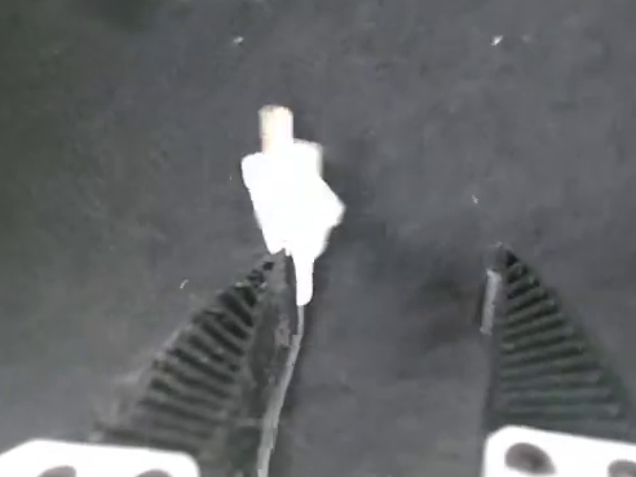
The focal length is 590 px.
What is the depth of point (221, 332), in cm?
10.2
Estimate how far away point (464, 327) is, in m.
0.155
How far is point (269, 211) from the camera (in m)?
0.139
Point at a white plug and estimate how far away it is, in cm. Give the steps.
Location: (296, 206)
Edges: (256, 217), (328, 188)
Size in the image = √((328 - 256)² + (217 - 188)²) = 78 px
Physical size ≈ 1.9 cm
Distance from the camera = focal length · physical size / size in the image = 590 · 1.9 / 78 = 14.4 cm
